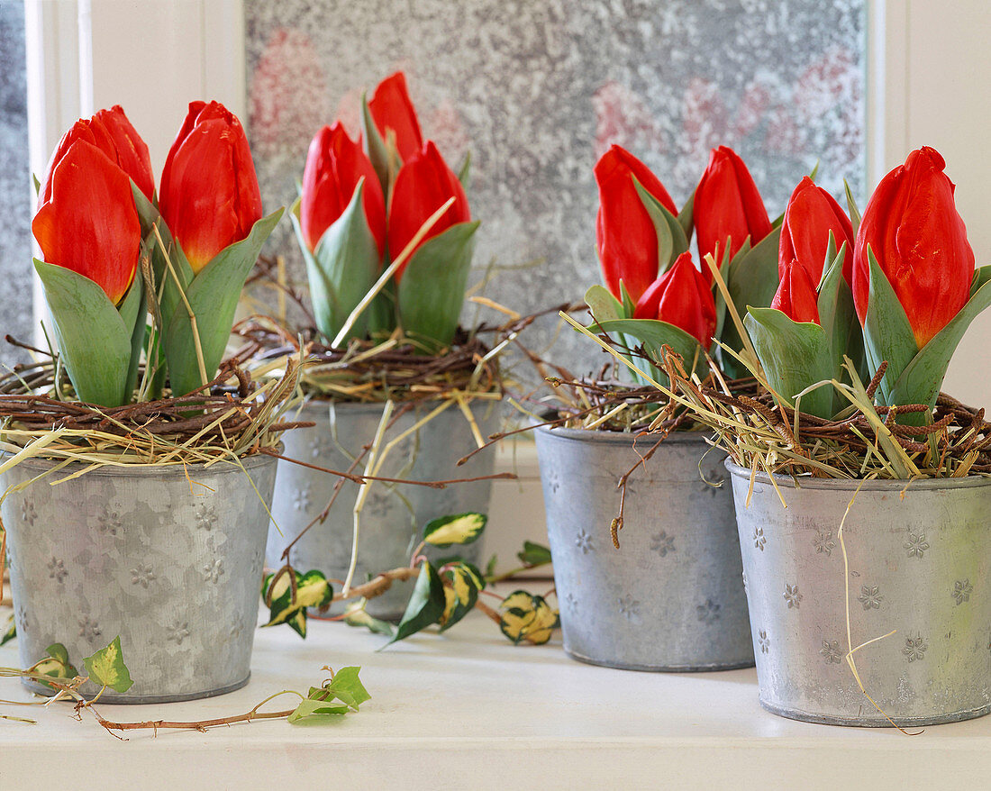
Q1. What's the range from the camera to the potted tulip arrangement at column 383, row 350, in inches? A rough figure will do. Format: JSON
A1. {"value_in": 29}

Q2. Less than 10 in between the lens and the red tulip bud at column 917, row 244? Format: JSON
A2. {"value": false}

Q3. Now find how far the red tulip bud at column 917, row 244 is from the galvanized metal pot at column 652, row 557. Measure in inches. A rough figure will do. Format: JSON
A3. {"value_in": 7}

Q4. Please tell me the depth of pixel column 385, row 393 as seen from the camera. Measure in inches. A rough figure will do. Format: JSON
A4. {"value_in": 29}

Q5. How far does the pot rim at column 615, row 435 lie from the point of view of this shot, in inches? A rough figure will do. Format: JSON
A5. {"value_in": 26}

